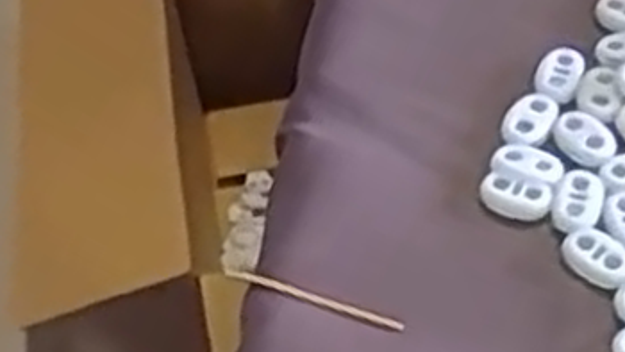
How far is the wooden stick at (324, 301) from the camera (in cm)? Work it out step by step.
Opposite edges: (226, 271), (404, 329)
Real size ≈ 5.4 cm
Size in pixels = √((404 − 226)² + (329 − 271)²) = 187 px
Focal length ≈ 1270 px
Depth = focal length × real size / size in pixels = 1270 × 5.4 / 187 = 36.7 cm
